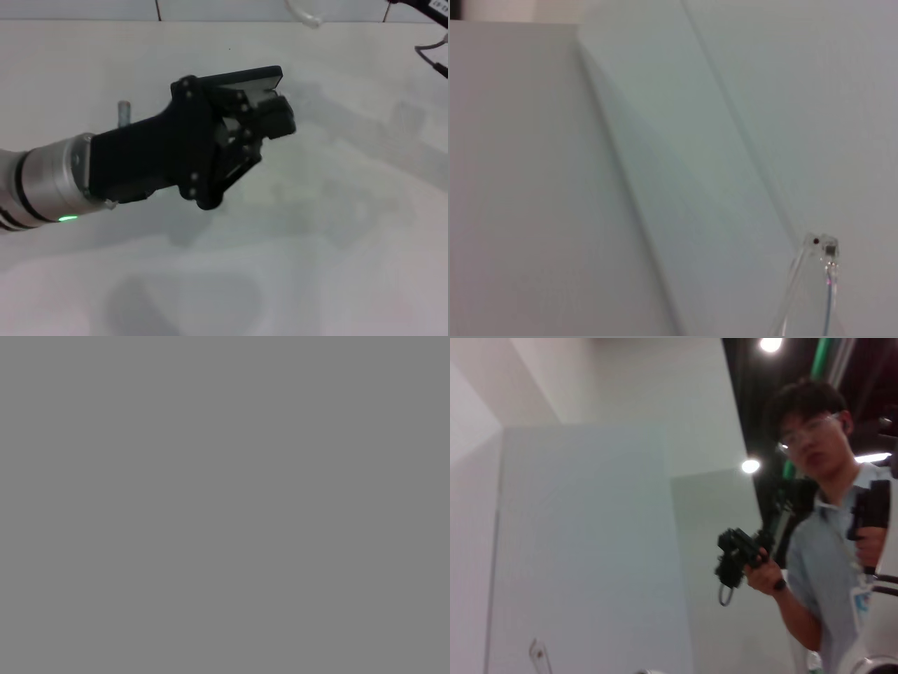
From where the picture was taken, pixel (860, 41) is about 16.0 inches away.
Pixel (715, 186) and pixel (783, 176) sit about 5.1 inches from each other.
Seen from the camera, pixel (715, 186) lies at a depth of 24.1 inches.
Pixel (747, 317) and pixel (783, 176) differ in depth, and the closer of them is pixel (783, 176).
